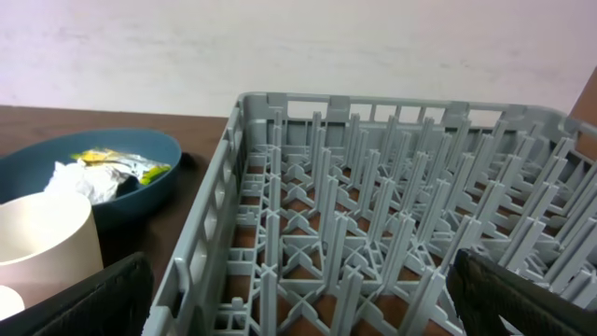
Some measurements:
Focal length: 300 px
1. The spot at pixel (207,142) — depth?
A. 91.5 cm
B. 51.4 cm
B.
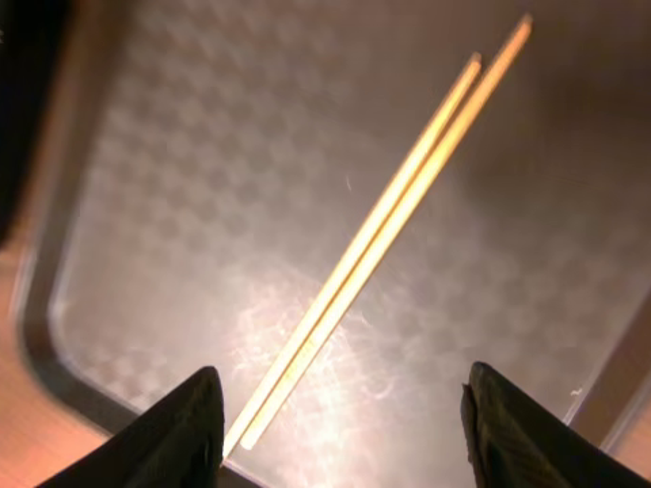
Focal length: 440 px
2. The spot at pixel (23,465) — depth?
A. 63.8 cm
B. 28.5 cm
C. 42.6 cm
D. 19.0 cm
B.
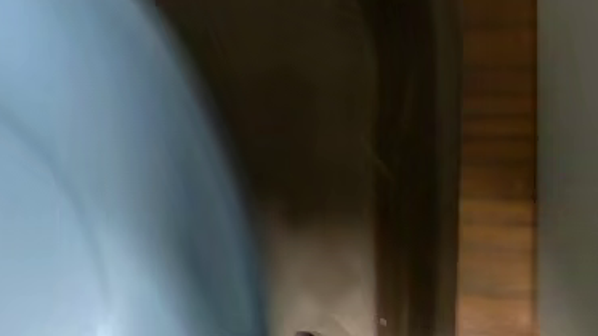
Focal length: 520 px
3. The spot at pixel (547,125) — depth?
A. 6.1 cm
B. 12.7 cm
B.
